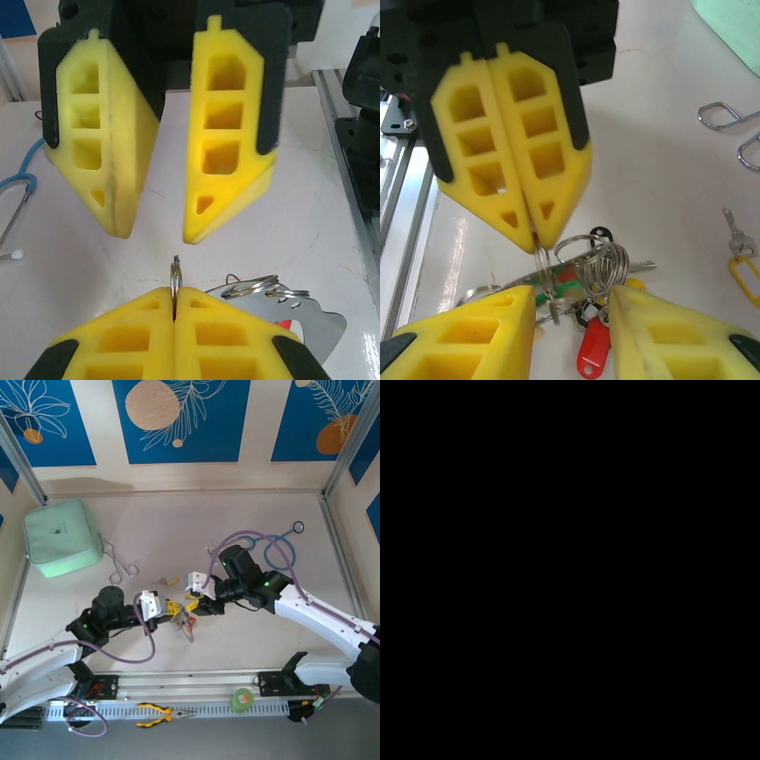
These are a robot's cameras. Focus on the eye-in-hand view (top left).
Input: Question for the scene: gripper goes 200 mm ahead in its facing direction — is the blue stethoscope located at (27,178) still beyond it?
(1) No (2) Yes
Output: (2) Yes
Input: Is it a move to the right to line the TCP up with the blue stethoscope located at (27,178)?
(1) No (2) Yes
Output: (1) No
